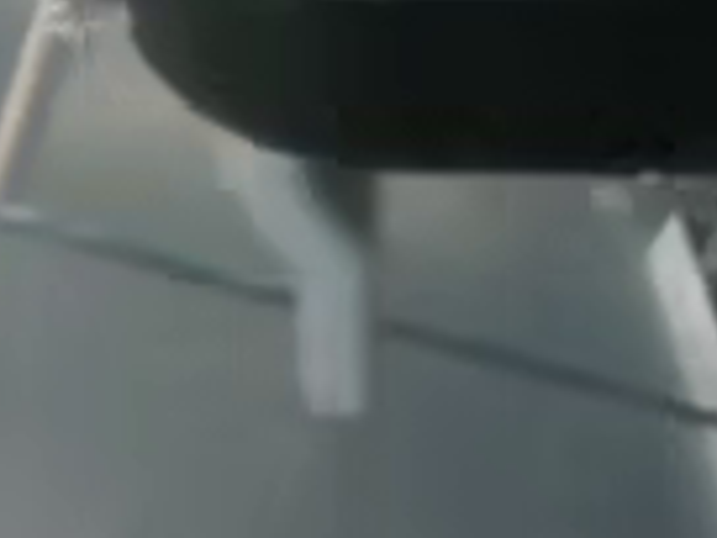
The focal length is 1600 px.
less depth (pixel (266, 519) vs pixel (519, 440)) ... pixel (266, 519)
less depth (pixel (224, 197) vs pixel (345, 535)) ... pixel (345, 535)
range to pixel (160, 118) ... 25 centimetres
